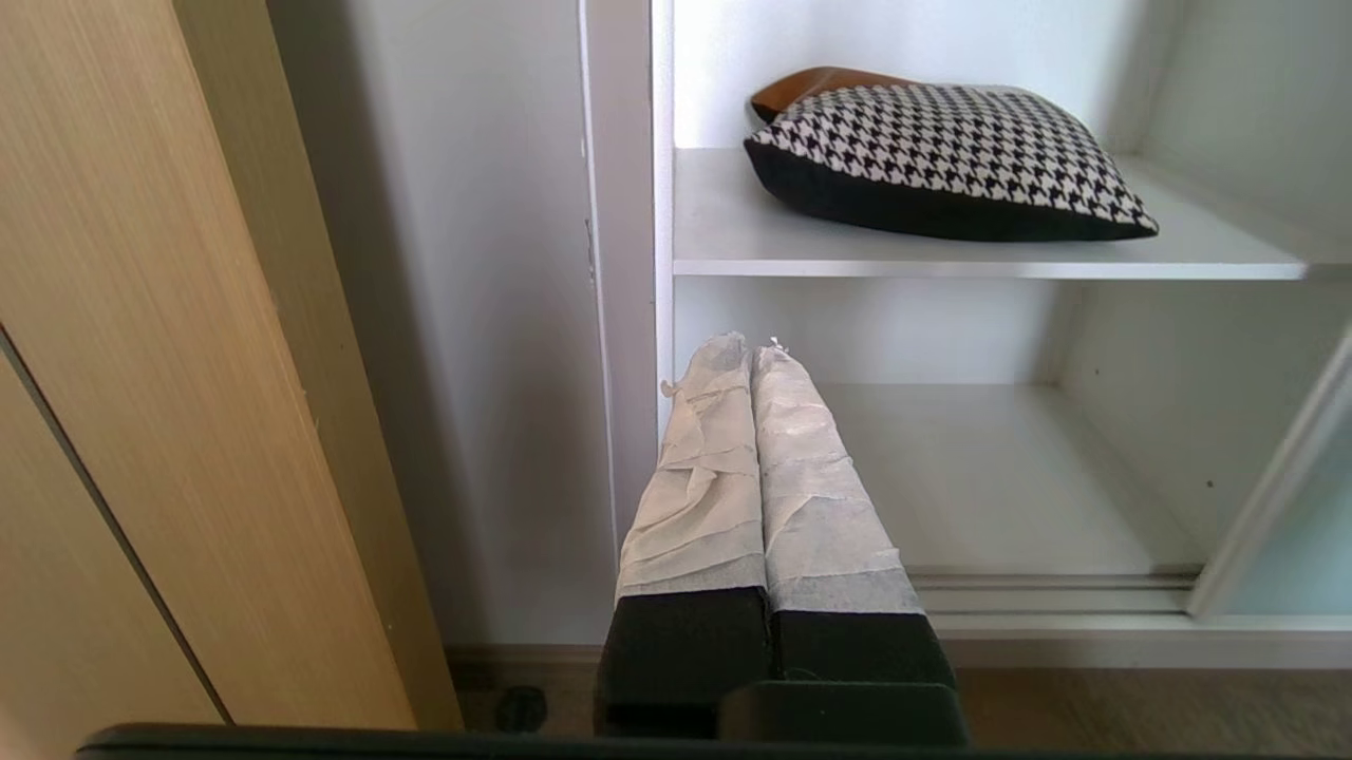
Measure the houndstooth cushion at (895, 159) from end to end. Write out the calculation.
Actual span ≈ 38.0 cm
Opposite edges: (749, 154), (1116, 168)
Apparent span = √((1116 - 749)² + (168 - 154)²) = 367 px
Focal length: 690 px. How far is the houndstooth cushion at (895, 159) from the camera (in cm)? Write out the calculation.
Distance from the camera = focal length · actual span / apparent span = 690 · 38.0 / 367 = 71.4 cm
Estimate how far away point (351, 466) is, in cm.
33.1
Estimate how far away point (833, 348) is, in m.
1.26
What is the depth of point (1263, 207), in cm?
84.2
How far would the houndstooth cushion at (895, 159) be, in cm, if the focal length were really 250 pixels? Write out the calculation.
Distance from the camera = focal length · actual span / apparent span = 250 · 38.0 / 367 = 25.9 cm
